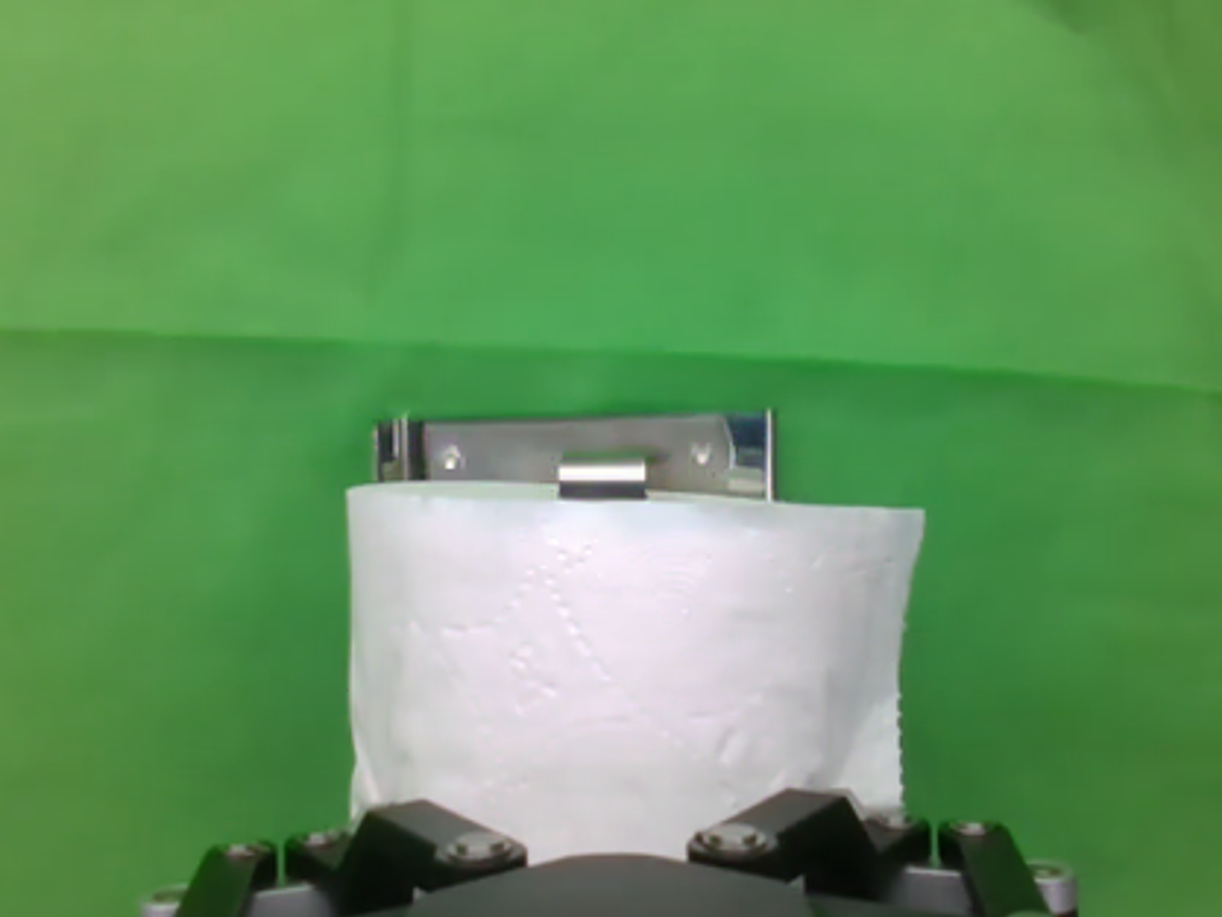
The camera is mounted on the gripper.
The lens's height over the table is 34.0 centimetres.
